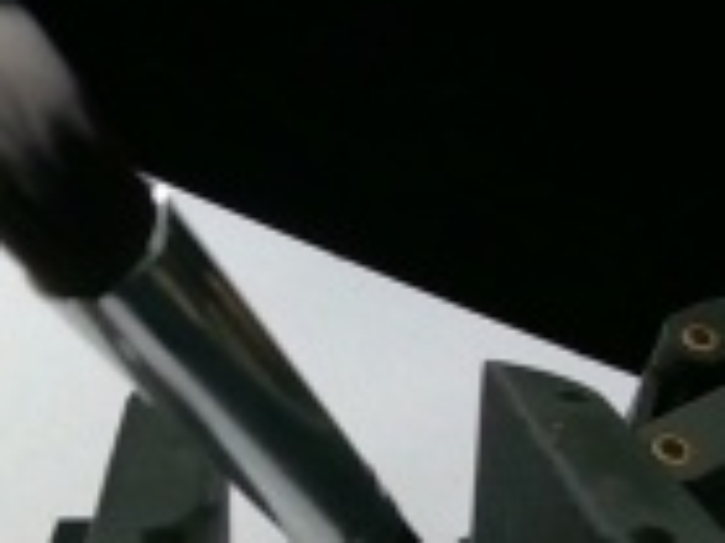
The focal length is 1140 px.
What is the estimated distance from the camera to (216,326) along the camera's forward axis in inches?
2.43

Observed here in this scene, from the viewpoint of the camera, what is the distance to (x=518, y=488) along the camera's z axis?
9.4 cm

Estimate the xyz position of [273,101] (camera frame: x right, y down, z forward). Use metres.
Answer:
(-0.090, -0.166, 1.137)

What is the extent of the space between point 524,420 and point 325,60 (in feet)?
3.37

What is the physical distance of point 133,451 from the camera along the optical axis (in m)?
0.09

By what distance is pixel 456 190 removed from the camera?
42.22 inches

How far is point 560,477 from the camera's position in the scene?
85mm

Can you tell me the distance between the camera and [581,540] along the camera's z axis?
80 millimetres

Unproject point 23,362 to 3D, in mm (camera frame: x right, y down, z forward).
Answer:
(-120, 32, 391)

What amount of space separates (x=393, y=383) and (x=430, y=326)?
6.9 cm

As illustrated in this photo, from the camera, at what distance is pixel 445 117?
1.06m

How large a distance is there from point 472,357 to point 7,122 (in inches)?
17.89

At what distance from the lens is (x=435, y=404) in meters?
0.45

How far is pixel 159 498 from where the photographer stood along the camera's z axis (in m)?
0.08

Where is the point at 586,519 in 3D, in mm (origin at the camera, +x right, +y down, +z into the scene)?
(16, 17, 80)
